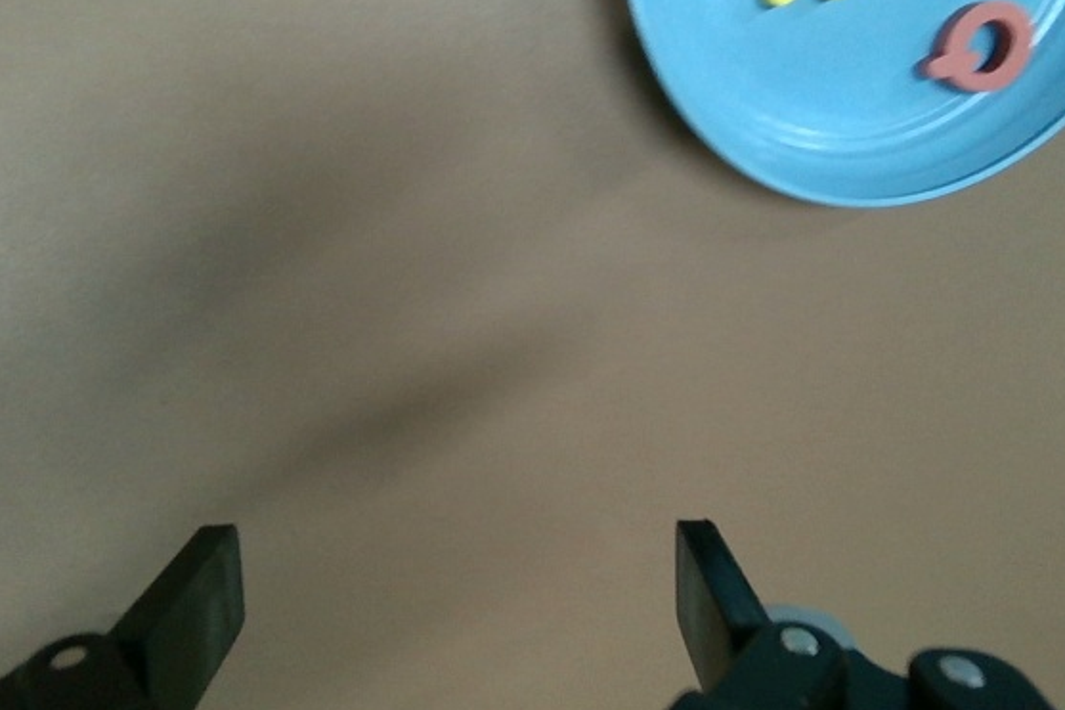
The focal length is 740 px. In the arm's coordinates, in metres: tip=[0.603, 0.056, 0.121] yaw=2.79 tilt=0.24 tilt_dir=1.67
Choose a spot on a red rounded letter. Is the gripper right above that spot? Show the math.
Red rounded letter: at (983, 43)
Where the gripper would land: (441, 315)
Gap right in the picture ≈ 0.202 m
Gap up in the picture ≈ 0.097 m
Picture right, in the arm's axes = (cos(yaw), sin(yaw)) = (cos(2.79), sin(2.79)) = (-0.939, 0.344)
Picture up, in the arm's axes = (-sin(yaw), cos(yaw)) = (-0.344, -0.939)
Move = gap right · picture right + gap up · picture up = 0.202 · (-0.939, 0.344) + 0.097 · (-0.344, -0.939) = (-0.223, -0.022) m
Goal = tip + move = (0.603, 0.056) + (-0.223, -0.022) = (0.380, 0.034) m
Length of the move = √((-0.223)² + (-0.022)²) = 0.224 m
Lined up (within 0.02 m)? 0.224 ≥ 0.02, so no
